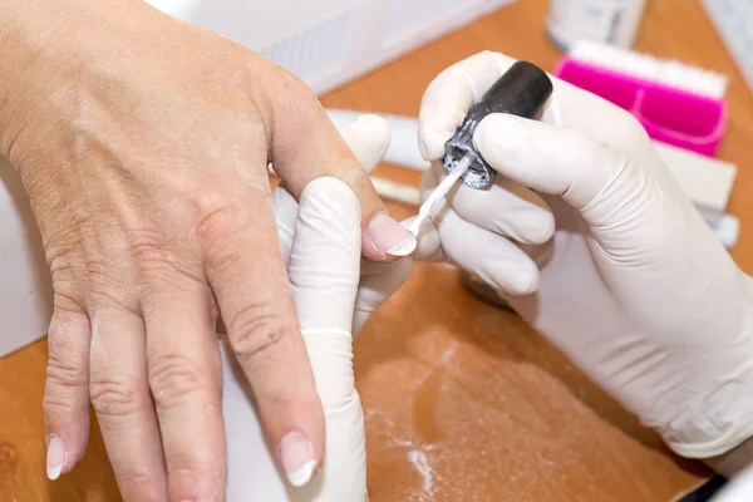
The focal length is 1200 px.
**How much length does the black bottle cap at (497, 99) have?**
Roughly 3.5 cm

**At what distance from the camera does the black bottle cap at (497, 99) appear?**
Roughly 30.7 cm

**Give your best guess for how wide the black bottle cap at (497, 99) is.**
Roughly 1.5 cm

